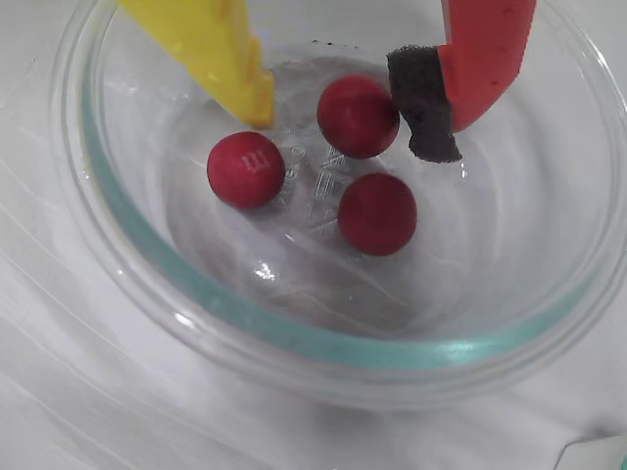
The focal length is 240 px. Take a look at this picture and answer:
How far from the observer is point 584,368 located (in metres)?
0.115

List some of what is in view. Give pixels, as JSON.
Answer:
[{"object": "clear glass dish", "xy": [128, 265]}]
